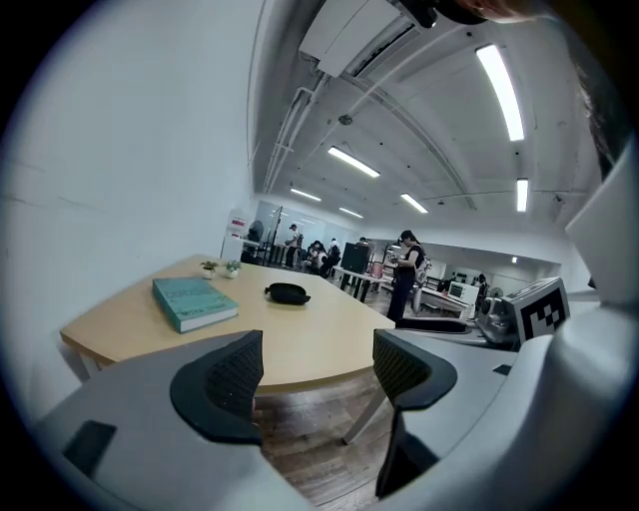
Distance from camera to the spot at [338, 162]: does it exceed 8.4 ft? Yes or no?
Yes.
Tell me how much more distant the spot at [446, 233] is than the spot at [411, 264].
About 6.6 ft.
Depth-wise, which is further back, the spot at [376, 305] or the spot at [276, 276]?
The spot at [376, 305].
